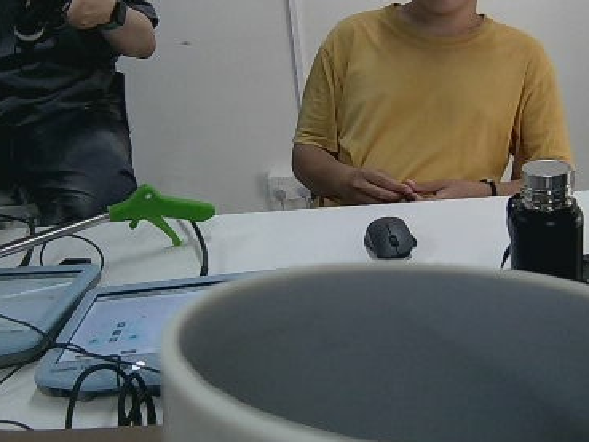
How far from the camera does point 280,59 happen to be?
7.877 feet

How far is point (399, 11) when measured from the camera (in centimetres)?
150.0

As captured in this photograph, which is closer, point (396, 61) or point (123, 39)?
point (396, 61)

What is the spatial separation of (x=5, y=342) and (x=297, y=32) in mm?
1658

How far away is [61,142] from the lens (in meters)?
1.541

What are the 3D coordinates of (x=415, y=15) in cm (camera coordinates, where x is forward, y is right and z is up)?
(146.0, 24.3, 41.4)

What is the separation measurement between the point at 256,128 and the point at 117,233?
1299 millimetres

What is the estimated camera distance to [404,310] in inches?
5.92

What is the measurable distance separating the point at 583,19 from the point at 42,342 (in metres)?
1.964

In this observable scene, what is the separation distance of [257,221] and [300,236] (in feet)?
0.366

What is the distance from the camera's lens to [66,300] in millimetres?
999

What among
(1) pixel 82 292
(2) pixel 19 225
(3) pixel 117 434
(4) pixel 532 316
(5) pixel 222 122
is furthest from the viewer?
(5) pixel 222 122

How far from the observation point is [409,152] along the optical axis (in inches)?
54.99

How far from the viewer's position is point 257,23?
2362mm

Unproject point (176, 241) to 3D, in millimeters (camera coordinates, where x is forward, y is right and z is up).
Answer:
(1180, -185, -32)

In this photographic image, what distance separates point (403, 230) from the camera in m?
1.066

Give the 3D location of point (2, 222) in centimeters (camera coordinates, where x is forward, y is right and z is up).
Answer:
(155.4, -59.6, -0.2)

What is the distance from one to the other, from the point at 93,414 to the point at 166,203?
41.0 centimetres

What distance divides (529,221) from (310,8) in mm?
1765

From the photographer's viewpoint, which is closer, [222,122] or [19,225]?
[19,225]

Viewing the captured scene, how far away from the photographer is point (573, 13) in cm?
225.0

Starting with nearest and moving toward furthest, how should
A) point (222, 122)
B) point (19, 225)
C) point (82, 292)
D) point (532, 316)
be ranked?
point (532, 316), point (82, 292), point (19, 225), point (222, 122)

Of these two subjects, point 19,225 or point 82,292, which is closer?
point 82,292
